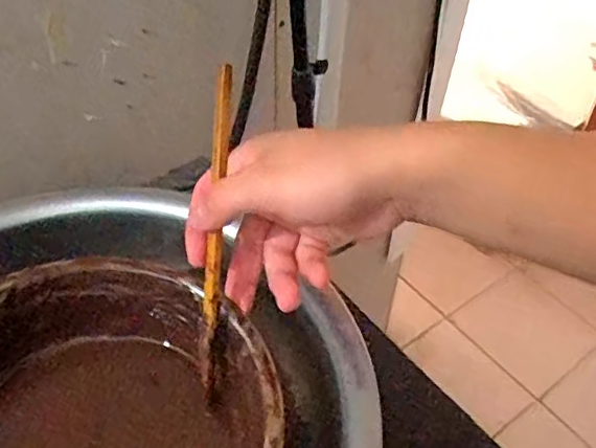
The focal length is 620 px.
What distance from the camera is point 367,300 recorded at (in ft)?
5.42

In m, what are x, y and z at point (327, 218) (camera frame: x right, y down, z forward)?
(0.014, -0.003, 0.288)

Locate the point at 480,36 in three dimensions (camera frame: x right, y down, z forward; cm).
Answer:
(49.8, -51.2, 168.2)

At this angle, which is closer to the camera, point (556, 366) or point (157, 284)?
point (157, 284)

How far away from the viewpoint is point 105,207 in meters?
0.42

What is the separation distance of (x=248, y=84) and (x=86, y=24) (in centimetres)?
17.4

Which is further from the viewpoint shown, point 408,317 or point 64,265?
point 408,317

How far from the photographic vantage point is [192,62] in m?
0.62

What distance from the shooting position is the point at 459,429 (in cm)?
43.9

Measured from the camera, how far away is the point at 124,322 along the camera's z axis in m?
0.37

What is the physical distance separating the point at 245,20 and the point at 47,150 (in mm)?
230

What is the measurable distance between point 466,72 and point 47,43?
1502 mm

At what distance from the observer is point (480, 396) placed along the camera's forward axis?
158.6 cm

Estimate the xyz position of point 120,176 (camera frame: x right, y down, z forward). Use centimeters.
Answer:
(-18.1, -4.9, 63.0)

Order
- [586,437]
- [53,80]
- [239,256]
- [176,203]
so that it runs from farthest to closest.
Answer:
[586,437] > [53,80] > [176,203] > [239,256]

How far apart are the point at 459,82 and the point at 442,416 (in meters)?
1.56

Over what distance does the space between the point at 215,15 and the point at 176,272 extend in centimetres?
33.4

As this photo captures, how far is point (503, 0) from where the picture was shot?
153.7 centimetres

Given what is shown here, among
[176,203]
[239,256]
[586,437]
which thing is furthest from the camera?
[586,437]

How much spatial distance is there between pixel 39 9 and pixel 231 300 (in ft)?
1.06

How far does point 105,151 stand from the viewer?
0.61m

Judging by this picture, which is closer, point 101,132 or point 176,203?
point 176,203

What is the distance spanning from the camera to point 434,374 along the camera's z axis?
1.65 metres
